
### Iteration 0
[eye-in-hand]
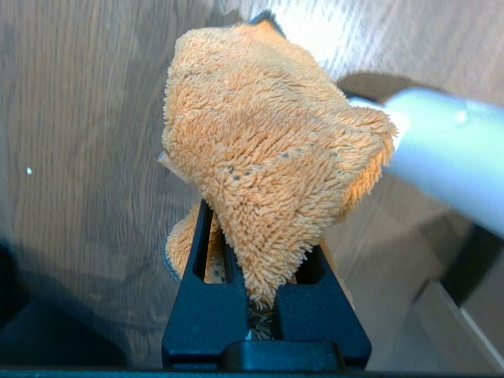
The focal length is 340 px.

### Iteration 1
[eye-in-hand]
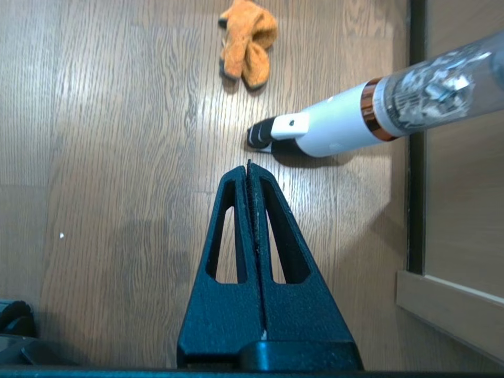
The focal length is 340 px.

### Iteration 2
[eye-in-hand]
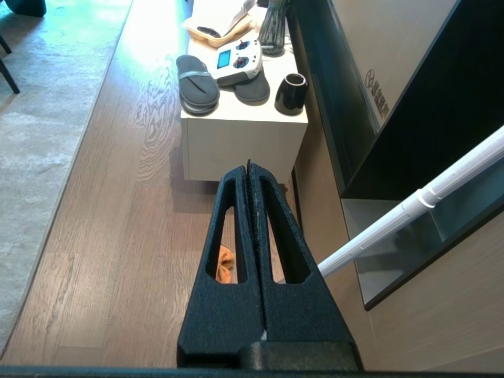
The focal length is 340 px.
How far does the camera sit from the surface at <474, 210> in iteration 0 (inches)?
10 inches
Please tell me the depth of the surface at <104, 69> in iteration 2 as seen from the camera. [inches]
67 inches
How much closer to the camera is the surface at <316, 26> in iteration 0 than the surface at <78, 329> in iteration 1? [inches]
7 inches
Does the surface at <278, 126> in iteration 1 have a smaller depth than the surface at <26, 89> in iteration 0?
no
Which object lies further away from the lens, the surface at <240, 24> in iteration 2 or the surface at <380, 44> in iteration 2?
the surface at <240, 24> in iteration 2
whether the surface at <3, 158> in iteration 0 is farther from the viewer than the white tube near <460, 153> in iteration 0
yes
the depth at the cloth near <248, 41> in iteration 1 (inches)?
21 inches
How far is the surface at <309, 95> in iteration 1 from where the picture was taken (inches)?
24 inches
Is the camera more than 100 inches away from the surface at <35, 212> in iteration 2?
no
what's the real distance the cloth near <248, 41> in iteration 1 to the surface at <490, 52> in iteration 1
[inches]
14 inches
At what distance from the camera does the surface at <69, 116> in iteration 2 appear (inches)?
58 inches
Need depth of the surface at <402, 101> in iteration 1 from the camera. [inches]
14 inches
